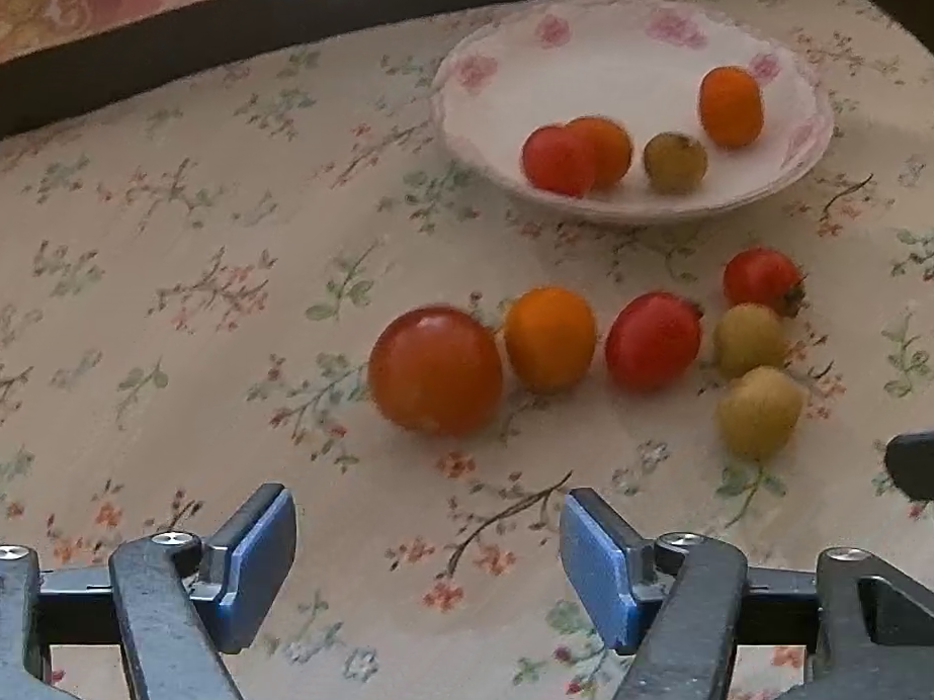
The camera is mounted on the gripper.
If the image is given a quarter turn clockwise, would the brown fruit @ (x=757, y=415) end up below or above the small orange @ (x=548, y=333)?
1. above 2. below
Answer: 2. below
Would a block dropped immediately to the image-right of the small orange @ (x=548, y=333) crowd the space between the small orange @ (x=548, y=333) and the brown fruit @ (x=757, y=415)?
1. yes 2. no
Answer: 1. yes
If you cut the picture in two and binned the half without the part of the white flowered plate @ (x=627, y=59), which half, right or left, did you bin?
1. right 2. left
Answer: 2. left
